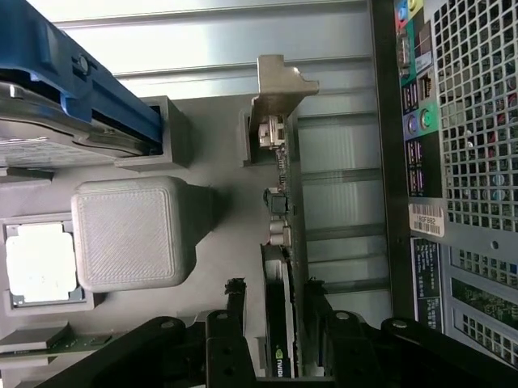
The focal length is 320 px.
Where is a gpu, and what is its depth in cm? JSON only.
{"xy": [279, 323], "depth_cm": 14.6}
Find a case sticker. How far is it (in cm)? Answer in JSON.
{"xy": [426, 219], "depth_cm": 19.1}
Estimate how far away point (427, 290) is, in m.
0.21
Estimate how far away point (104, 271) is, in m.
0.08
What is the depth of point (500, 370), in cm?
7.7
